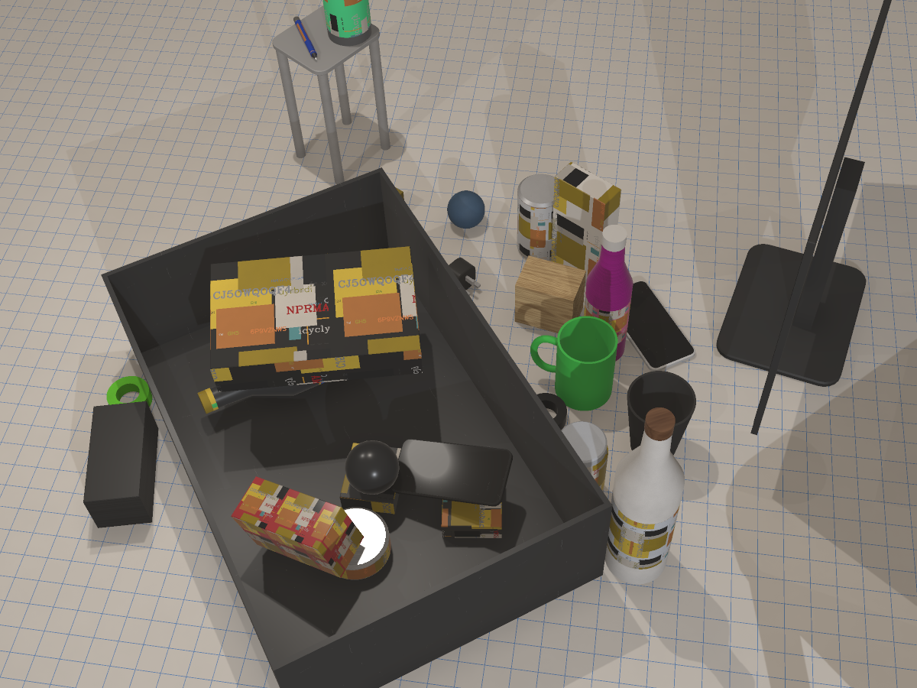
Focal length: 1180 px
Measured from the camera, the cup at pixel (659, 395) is 1.51 m away.
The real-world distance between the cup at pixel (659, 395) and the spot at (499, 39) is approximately 0.82 m.
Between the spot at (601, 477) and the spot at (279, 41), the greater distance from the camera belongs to the spot at (279, 41).
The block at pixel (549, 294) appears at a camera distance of 1.60 m.
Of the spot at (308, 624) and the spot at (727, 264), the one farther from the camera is the spot at (727, 264).
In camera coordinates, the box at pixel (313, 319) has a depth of 1.48 m.
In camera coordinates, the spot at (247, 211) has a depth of 1.82 m.
